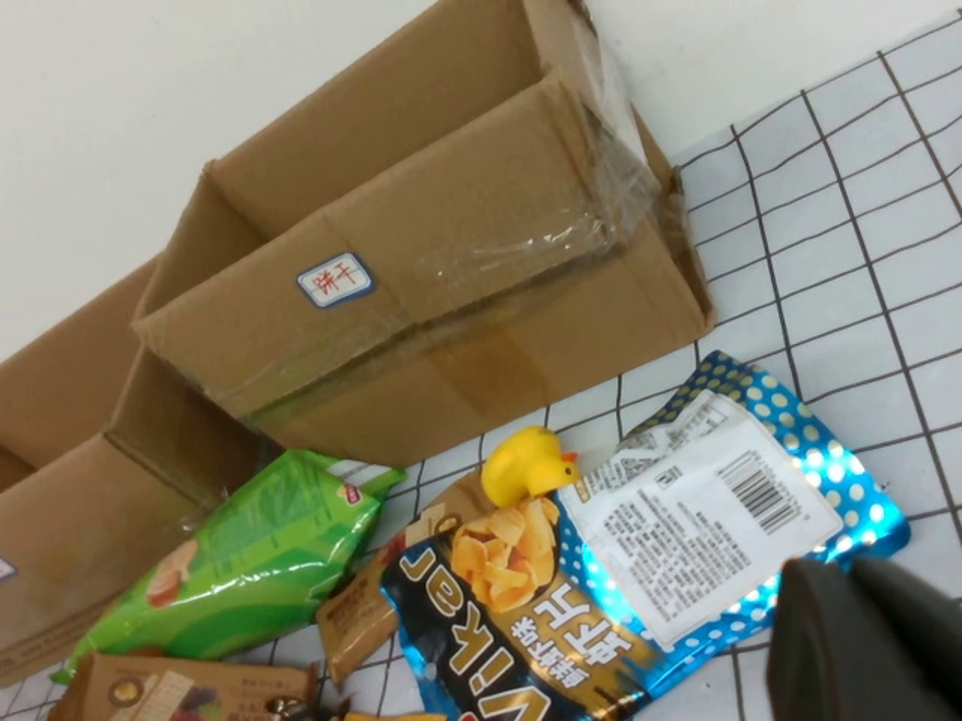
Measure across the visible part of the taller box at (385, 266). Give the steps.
Real size: about 29.1 cm
Endpoints: (185, 375), (642, 129)
Size in the image = sqrt((642 - 185)^2 + (375 - 129)^2) = 519 px
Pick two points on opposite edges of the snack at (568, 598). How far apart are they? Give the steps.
Real size: about 22.2 cm
Endpoints: (422, 690), (832, 434)
Size in the image = sqrt((832 - 422)^2 + (690 - 434)^2) = 483 px
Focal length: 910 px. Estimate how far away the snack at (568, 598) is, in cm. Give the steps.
Depth = focal length * real size / size in the image = 910 * 22.2 / 483 = 41.8 cm
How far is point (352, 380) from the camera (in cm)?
54.0
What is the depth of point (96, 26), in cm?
59.2
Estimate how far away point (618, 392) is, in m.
0.532
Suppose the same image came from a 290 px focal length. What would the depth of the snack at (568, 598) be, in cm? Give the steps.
Depth = focal length * real size / size in the image = 290 * 22.2 / 483 = 13.3 cm
